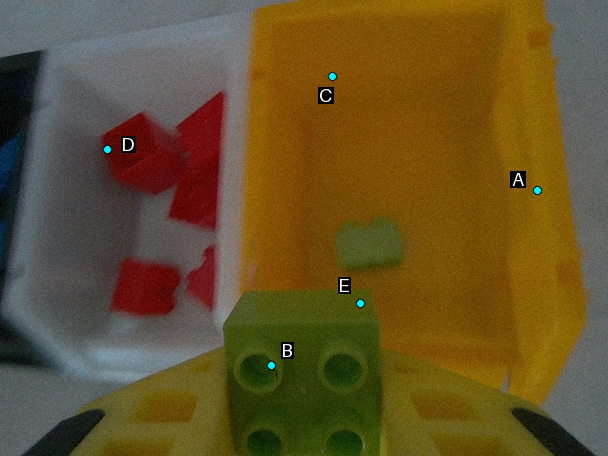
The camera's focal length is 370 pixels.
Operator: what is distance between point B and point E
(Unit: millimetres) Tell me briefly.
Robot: Just about 24 mm.
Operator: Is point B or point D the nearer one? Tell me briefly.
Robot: Point B is in front.
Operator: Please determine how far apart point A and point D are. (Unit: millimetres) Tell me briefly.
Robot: Straight line: 221 mm.
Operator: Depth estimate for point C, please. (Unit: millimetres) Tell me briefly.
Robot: 201 mm, roughly.
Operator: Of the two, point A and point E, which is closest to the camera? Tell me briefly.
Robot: I'd say point E.
